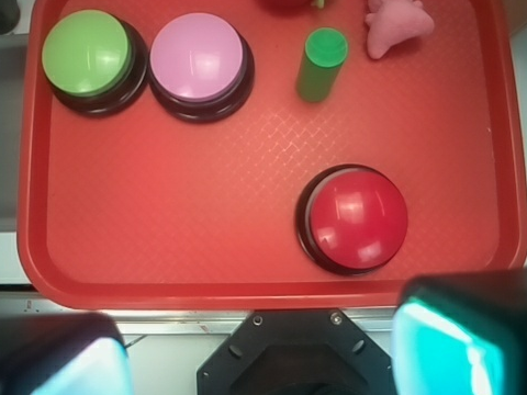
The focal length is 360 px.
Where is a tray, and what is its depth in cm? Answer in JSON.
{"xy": [195, 255], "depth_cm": 29.0}
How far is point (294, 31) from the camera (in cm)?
30.2
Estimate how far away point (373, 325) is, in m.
0.284
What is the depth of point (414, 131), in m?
0.297
